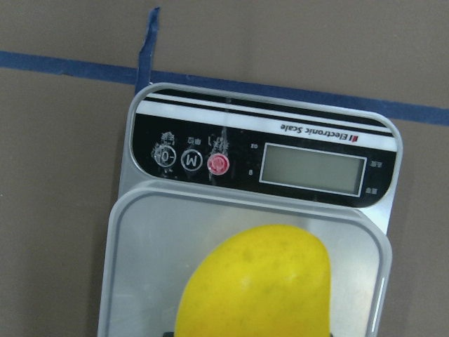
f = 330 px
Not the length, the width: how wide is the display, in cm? 2.1 centimeters
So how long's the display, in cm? 5.5 centimeters
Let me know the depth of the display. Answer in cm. 17.6 centimeters
